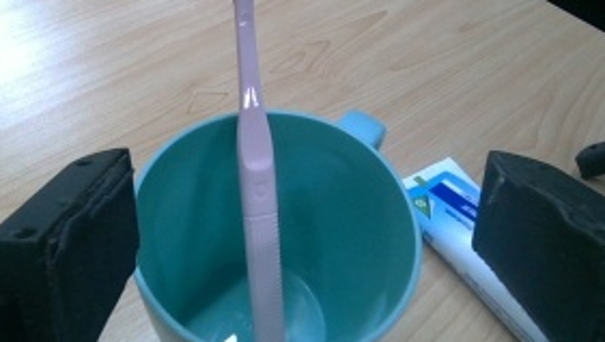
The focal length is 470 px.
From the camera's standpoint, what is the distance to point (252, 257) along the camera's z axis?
0.162 m

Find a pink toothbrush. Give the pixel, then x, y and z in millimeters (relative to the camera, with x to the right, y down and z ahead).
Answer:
[257,175], at (-15, 1, 154)

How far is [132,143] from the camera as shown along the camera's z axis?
0.876 feet

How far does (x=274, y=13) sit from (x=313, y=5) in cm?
3.6

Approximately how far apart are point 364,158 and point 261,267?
5.2cm

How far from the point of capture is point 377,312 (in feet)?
0.482

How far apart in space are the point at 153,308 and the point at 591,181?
0.993ft

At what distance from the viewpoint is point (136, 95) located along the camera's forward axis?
290 mm

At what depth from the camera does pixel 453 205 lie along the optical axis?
10.16 inches

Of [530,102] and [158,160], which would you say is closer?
[158,160]

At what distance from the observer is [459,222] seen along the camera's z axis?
24.8cm

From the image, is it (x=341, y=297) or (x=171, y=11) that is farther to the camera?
(x=171, y=11)

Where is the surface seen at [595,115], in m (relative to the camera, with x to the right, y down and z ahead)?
(0.216, -0.041, 0.357)

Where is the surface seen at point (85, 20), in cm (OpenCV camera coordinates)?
(-15.6, -10.8, 32.6)

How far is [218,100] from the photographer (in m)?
0.300

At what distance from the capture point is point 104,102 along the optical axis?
0.282m

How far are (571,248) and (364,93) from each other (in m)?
0.257

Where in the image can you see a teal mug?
(285, 282)
